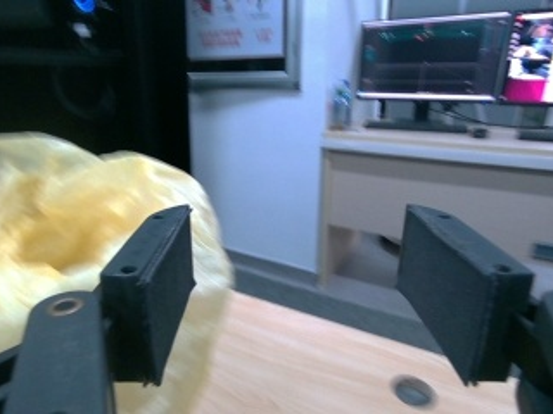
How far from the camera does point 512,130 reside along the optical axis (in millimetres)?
1550

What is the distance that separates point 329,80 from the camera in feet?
4.974

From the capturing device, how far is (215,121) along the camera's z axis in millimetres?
1778

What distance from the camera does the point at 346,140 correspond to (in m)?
1.508

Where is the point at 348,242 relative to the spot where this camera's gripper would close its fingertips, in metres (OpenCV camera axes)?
(0.373, 0.181, 1.892)

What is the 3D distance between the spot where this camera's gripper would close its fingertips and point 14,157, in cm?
20.3

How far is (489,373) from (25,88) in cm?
154.6

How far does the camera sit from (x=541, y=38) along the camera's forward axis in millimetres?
1417

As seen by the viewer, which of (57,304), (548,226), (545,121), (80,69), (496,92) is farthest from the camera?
(545,121)

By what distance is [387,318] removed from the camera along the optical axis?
5.041 ft

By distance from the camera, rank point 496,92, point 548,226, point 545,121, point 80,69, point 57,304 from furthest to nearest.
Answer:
point 545,121 > point 496,92 > point 80,69 > point 548,226 > point 57,304

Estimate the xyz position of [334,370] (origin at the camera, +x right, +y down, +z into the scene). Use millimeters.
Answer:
(75, 214, 493)

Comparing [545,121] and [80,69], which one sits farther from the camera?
[545,121]

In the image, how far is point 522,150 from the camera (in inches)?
49.33

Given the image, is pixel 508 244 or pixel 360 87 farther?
pixel 360 87

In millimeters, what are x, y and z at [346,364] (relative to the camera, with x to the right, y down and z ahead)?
(92, 210, 500)

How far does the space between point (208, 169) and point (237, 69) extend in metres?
0.517

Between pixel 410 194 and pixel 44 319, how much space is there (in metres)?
1.515

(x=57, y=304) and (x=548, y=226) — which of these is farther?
(x=548, y=226)

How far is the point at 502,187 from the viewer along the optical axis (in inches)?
51.31

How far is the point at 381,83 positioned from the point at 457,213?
72.3 centimetres

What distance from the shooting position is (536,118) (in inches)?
73.09

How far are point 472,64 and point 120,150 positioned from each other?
1.536 metres

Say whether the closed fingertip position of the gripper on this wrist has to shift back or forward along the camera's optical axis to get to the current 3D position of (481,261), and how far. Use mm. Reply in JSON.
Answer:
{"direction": "back", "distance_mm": 45}

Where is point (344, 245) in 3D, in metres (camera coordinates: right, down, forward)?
(0.354, 0.202, 1.970)

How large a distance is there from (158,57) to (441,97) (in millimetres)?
1209

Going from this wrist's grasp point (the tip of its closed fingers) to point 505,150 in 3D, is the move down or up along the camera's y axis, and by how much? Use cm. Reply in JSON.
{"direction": "up", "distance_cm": 19.5}
